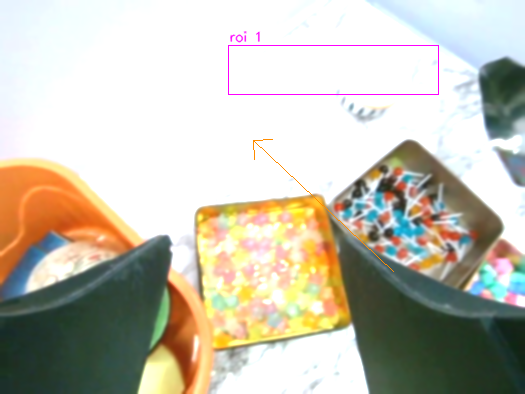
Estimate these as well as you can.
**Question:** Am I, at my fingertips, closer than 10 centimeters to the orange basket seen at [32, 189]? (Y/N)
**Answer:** N

